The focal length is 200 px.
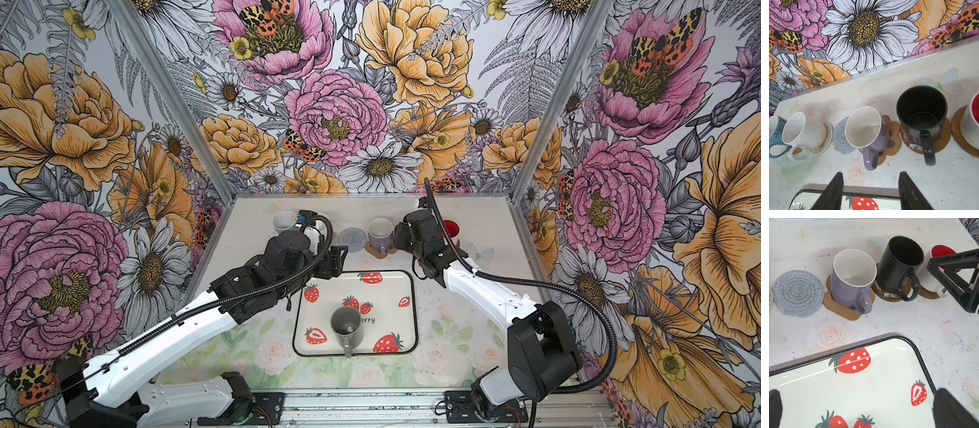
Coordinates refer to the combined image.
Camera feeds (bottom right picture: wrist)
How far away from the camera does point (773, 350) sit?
0.356 m

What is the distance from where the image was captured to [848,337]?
0.410 m

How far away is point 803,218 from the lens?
0.508 meters

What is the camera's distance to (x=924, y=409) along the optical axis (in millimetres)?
397

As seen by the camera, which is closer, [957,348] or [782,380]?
[782,380]

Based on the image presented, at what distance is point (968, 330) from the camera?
0.511m

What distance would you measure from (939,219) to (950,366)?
1.633 ft

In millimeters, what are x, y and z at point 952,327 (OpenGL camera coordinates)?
(188, -7, -500)

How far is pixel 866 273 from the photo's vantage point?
41.4 cm

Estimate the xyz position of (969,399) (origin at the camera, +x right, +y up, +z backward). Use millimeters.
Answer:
(189, -138, -439)

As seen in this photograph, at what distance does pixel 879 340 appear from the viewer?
16.12 inches

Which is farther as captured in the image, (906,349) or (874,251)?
(874,251)

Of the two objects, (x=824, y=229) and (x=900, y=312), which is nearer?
(x=900, y=312)

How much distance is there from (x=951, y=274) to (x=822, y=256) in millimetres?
329

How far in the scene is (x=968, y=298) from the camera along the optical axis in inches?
8.62

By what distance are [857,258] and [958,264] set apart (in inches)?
8.87

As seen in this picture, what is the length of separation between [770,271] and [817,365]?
0.224m
